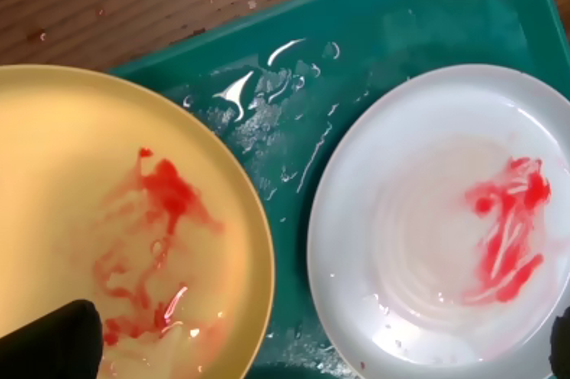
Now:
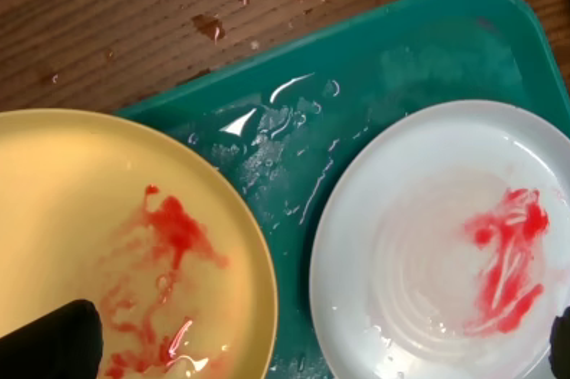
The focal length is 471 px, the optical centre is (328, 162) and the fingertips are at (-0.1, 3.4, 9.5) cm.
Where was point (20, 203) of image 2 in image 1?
[9, 164]
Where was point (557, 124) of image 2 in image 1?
[563, 92]
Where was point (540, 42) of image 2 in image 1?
[547, 6]
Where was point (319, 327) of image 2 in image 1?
[316, 295]
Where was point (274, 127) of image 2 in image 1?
[272, 90]
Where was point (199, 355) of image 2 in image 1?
[195, 321]
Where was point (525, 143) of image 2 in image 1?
[529, 110]
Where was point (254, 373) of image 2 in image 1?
[250, 343]
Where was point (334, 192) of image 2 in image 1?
[332, 158]
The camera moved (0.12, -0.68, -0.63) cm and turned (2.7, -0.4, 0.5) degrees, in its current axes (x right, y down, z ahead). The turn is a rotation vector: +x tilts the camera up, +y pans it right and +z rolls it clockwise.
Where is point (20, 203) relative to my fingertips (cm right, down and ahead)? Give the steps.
Match in image 1: (9, 164)
Lens distortion: small, but the point shifts too little to triangulate reliably
Depth ≈ 20.6 cm
Right of the camera ≈ -13.6 cm
Down from the camera ≈ 1.9 cm
Offset = (right, down, depth) - fingertips = (-13.6, 1.9, 20.6) - (-0.1, 3.4, 9.5) = (-13.5, -1.5, 11.1) cm
If I closed now, would that point be between the fingertips? no
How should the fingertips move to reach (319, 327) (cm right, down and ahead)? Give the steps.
Match in image 1: (316, 295)
Lens distortion: small
Corrected for the turn = (316, 295) rotated by (-2.7, 0.4, -0.5) degrees = (320, 319)
Parallax in y = 319 - 327 = -8 px, too small to triangulate
Depth ≈ 23.8 cm
Right of the camera = (x - centre x) * depth / focal length = (319 - 328) * 23.8 / 471 = -0.5 cm
Down from the camera = (y - centre y) * depth / focal length = (327 - 162) * 23.8 / 471 = 8.3 cm
Offset = (right, down, depth) - fingertips = (-0.5, 8.3, 23.8) - (-0.1, 3.4, 9.5) = (-0.4, 4.9, 14.3) cm
If I closed now, would that point be between the fingertips? no
